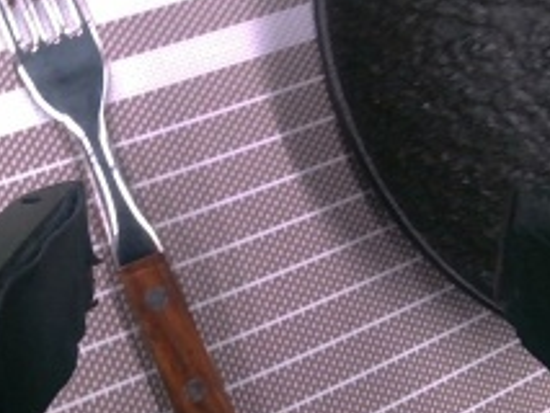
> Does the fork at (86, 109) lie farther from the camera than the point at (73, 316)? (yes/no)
Yes
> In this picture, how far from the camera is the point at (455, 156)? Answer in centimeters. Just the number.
17
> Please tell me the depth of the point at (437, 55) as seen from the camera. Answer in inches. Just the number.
7
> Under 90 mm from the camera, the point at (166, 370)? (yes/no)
No
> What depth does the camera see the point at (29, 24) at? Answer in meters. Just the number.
0.15
